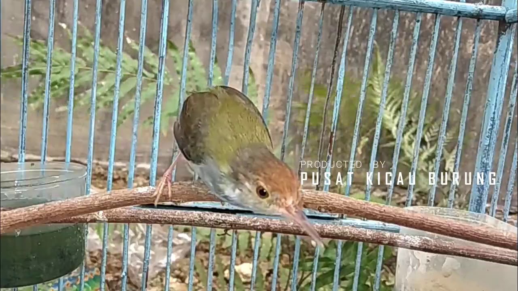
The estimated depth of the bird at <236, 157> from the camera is 31 cm.
